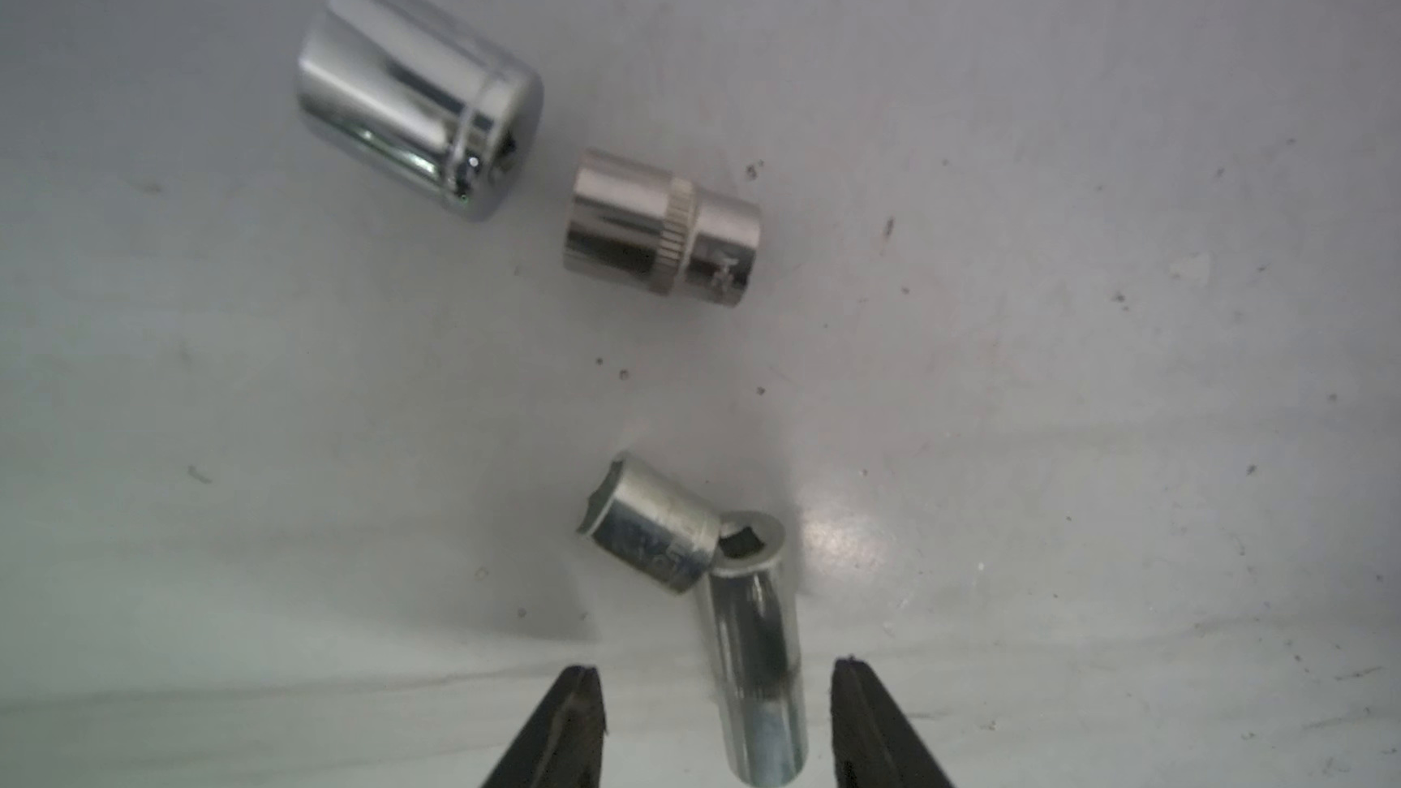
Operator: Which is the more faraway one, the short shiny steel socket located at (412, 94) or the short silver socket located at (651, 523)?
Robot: short silver socket
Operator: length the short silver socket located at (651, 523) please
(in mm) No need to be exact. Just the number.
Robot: 22
